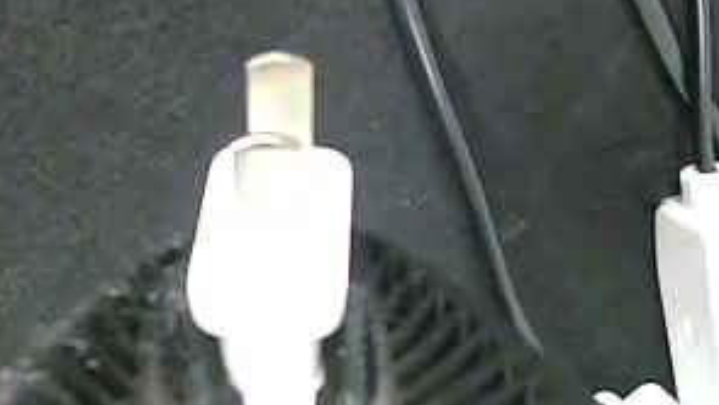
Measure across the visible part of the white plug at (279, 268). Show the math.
True size ~ 1.7 cm
Edge pixels: (194, 251), (346, 283)
Size in pixels = sqrt((346 - 194)**2 + (283 - 251)**2) = 155 px
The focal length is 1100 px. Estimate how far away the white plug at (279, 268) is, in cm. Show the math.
Depth = focal length * true size / size in pixels = 1100 * 1.7 / 155 = 12.1 cm
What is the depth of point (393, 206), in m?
0.214
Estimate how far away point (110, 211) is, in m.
0.203
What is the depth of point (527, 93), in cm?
21.3
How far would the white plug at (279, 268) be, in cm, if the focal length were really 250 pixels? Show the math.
Depth = focal length * true size / size in pixels = 250 * 1.7 / 155 = 2.7 cm
